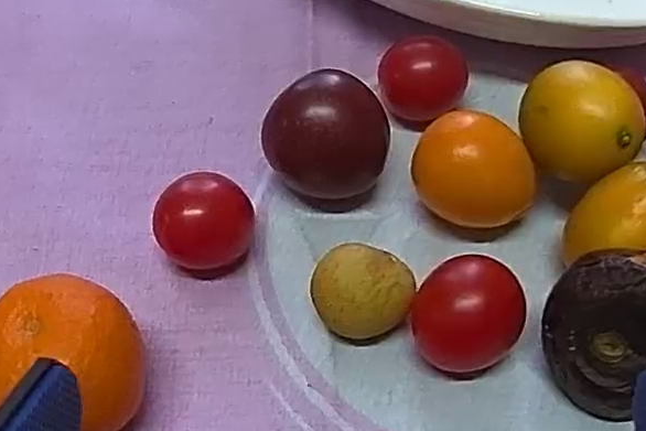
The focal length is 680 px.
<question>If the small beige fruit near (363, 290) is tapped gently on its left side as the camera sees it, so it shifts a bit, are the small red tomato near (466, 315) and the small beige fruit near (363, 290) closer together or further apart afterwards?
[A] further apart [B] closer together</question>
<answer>[B]</answer>
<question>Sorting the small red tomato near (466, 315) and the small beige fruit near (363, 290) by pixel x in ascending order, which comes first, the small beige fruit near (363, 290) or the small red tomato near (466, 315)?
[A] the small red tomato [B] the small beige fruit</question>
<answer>[B]</answer>
